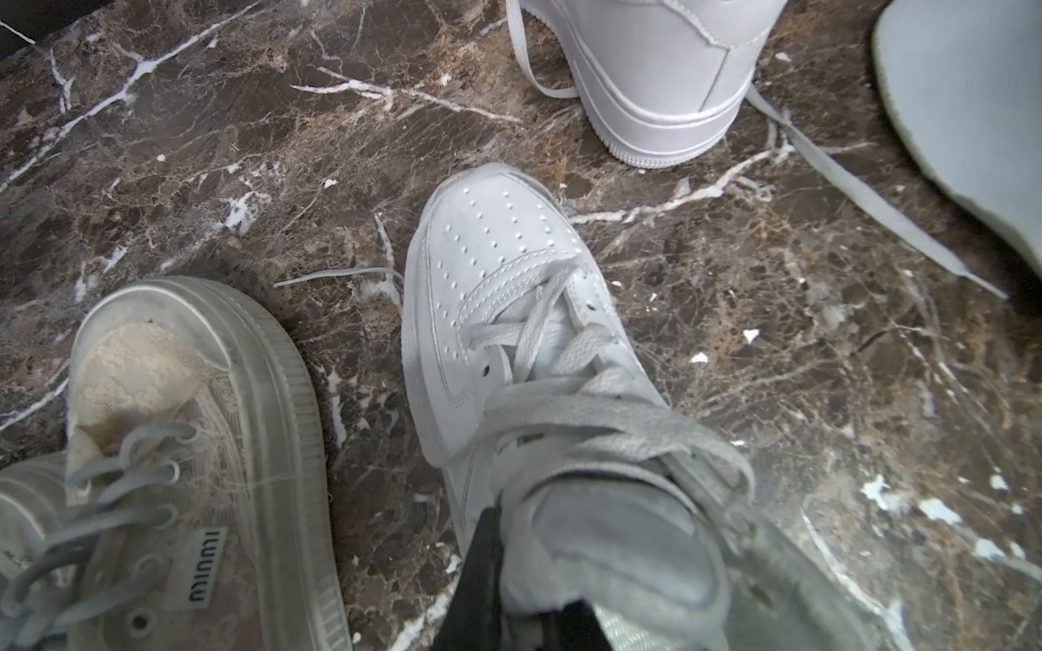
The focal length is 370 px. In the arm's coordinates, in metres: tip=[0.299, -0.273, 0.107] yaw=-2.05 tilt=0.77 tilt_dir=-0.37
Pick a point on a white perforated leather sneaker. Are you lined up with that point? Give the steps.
White perforated leather sneaker: pixel (495, 248)
Spot straight below the gripper: (511, 522)
Gap right in the image ≈ -0.009 m
Gap up in the image ≈ 0.087 m
Image right, in the arm's axes = (cos(yaw), sin(yaw)) = (cos(-2.05), sin(-2.05)) = (-0.461, -0.887)
Image up, in the arm's axes = (-sin(yaw), cos(yaw)) = (0.887, -0.461)
Move = gap right · image right + gap up · image up = -0.009 · (-0.461, -0.887) + 0.087 · (0.887, -0.461) = (0.081, -0.032) m
Goal = tip + move = (0.299, -0.273) + (0.081, -0.032) = (0.380, -0.305) m
Distance to move = √(0.081² + (-0.032)²) = 0.087 m
Lined up (within 0.02 m)? 0.087 ≥ 0.02, so no
